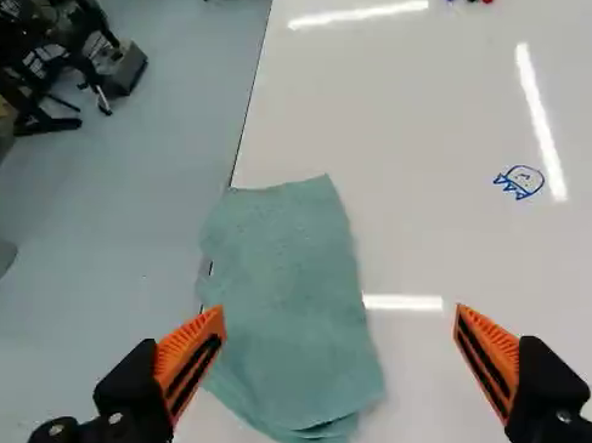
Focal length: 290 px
> How broad is the blue drawing? Tell me briefly.
I'd say 36 mm.
> Which is farther out, the green towel or the blue drawing? Tell me briefly.
The blue drawing, by depth.
> Can you tell how far the bench is from the camera? Tell me briefly.
Close to 373 mm.
